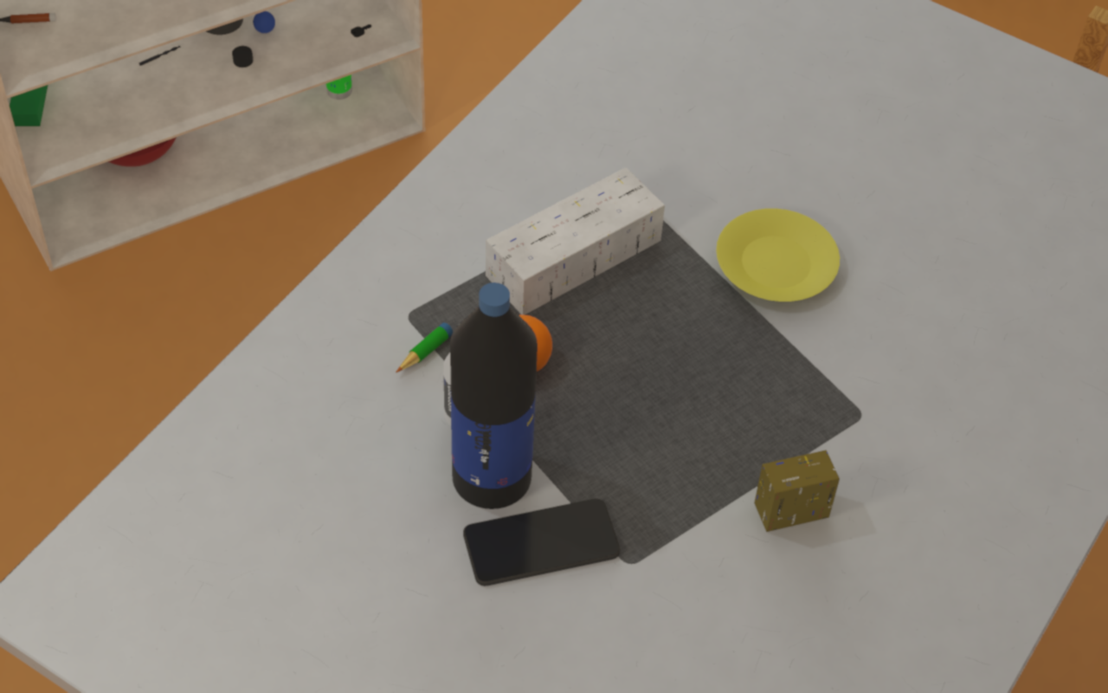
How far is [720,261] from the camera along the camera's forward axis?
2.218 metres

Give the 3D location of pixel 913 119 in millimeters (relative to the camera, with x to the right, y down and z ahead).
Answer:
(469, -295, 2408)

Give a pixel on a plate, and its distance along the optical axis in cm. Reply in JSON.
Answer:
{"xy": [777, 255], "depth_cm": 224.7}

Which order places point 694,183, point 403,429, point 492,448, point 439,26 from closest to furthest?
point 492,448 < point 403,429 < point 694,183 < point 439,26

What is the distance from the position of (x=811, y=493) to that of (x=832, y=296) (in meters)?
0.336

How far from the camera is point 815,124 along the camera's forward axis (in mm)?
2397

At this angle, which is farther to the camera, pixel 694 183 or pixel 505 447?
pixel 694 183

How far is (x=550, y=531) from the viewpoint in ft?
6.508

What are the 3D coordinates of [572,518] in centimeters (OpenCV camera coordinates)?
(2.0, 18.6, 199.5)

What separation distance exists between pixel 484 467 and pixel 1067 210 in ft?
2.823

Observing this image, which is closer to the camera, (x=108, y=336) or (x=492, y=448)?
(x=492, y=448)

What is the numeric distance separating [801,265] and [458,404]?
552mm

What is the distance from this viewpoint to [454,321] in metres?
2.170

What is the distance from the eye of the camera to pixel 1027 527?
2.018 m

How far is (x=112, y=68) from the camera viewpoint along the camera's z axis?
3.234 m

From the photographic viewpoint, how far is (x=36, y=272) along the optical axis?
321.3cm

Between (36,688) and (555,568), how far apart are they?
3.644ft

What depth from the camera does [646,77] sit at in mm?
2440
